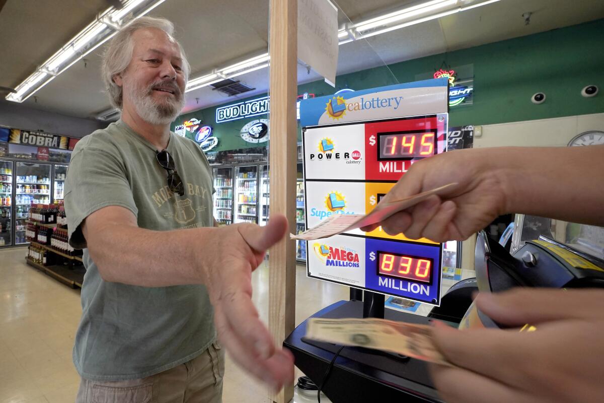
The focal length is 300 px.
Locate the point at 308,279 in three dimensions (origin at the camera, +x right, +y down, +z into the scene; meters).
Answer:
(0.12, 1.44, 5.45)

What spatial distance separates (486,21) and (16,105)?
11927 millimetres

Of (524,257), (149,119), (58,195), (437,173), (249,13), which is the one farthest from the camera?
(58,195)

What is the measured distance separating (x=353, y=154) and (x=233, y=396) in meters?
2.48

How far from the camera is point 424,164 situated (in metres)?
0.77

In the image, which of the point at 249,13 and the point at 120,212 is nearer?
the point at 120,212

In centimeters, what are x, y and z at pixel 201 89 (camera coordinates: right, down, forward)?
(-247, -274, 729)

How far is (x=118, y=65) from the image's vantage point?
128cm

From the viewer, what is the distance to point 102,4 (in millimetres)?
4152

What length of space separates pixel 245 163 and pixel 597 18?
6720 millimetres

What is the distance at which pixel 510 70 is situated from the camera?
15.2ft

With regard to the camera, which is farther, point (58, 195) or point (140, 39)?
point (58, 195)

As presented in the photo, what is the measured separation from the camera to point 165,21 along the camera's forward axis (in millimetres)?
1367

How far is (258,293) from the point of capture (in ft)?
15.0

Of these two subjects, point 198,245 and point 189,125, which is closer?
point 198,245

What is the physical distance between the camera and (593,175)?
2.22 feet

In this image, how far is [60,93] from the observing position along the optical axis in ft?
25.2

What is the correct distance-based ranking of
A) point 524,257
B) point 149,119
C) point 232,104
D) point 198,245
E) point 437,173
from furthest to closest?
point 232,104 → point 149,119 → point 524,257 → point 437,173 → point 198,245

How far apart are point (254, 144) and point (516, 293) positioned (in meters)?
7.60

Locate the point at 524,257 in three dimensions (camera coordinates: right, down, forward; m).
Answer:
(0.69, 0.17, 0.92)

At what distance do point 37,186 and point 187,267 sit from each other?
37.6 feet

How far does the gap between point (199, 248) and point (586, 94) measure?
575 cm

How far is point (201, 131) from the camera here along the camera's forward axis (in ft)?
28.9
